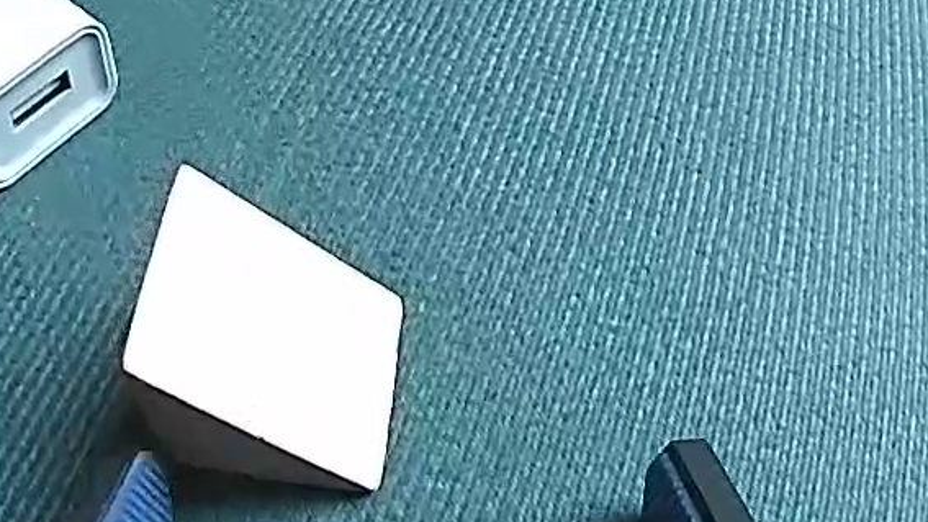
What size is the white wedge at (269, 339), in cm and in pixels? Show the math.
Physical size ≈ 3.3 cm
Edge pixels: (238, 477), (294, 231)
Size in the image = sqrt((294 - 238)^2 + (477 - 231)^2) = 252 px
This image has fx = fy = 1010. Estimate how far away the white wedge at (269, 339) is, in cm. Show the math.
Depth = focal length * physical size / size in the image = 1010 * 3.3 / 252 = 13.2 cm
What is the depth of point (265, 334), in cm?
12.3
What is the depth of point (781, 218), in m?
0.155
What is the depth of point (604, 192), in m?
0.158
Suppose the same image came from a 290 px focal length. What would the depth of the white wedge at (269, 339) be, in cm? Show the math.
Depth = focal length * physical size / size in the image = 290 * 3.3 / 252 = 3.8 cm
